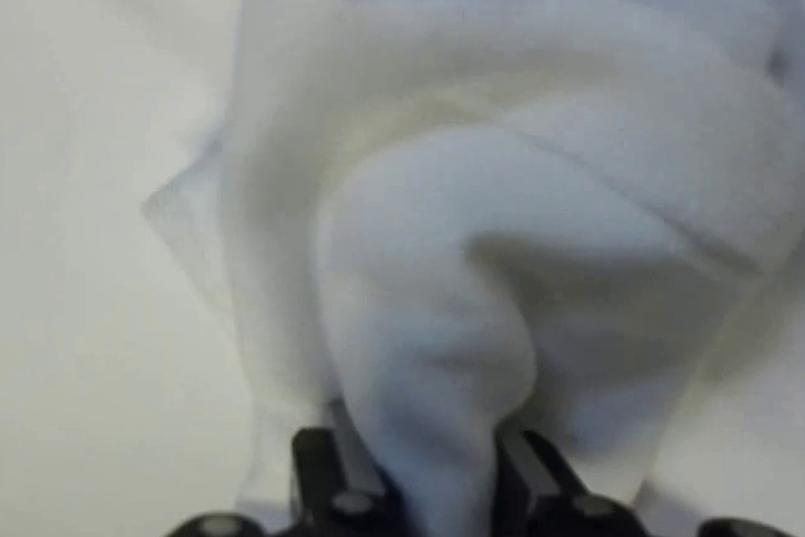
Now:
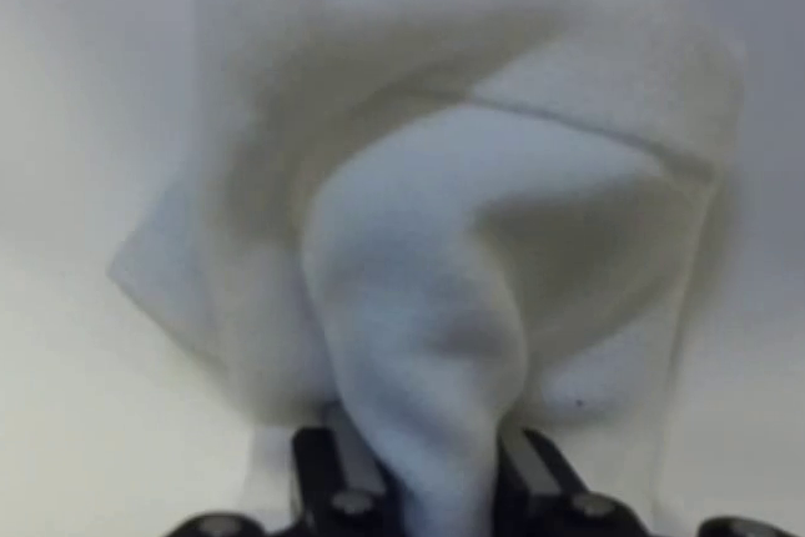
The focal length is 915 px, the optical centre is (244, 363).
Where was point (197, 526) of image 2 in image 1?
on the gripper
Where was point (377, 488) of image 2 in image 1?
on the gripper
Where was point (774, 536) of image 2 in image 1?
on the gripper
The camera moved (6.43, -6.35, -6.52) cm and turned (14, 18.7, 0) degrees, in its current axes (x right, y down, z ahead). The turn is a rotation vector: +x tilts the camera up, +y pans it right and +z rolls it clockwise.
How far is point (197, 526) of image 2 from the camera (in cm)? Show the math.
In image 1: it moves with the camera, so can't triangulate
Estimated depth ≈ 12.0 cm
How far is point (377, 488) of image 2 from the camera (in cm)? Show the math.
In image 1: it moves with the camera, so can't triangulate
Estimated depth ≈ 13.7 cm
